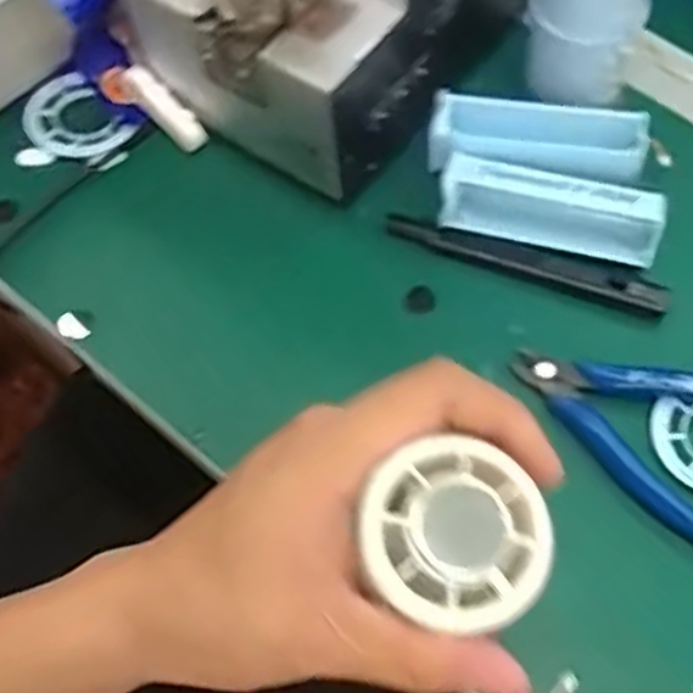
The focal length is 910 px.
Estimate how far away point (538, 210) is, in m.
0.42
